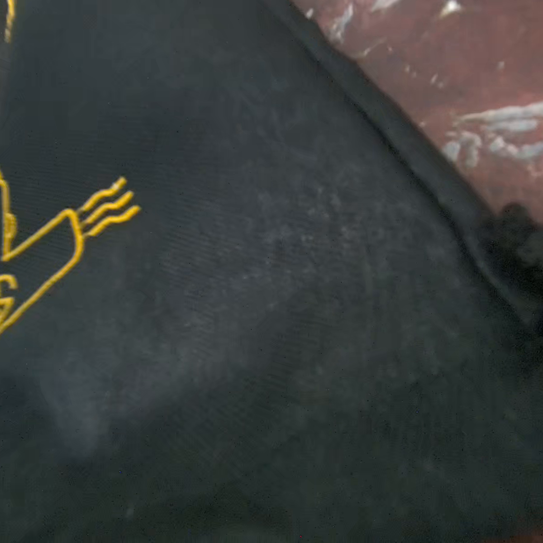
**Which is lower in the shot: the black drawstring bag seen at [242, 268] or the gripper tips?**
In the shot, the gripper tips appear lower than the black drawstring bag seen at [242, 268].

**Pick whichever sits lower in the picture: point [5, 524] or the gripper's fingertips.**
In the picture, point [5, 524] appears lower than the gripper's fingertips.

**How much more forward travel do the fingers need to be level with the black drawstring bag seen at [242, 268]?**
Roughly 0.016 m ahead of the tips.

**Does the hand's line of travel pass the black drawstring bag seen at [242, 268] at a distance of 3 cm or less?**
No.

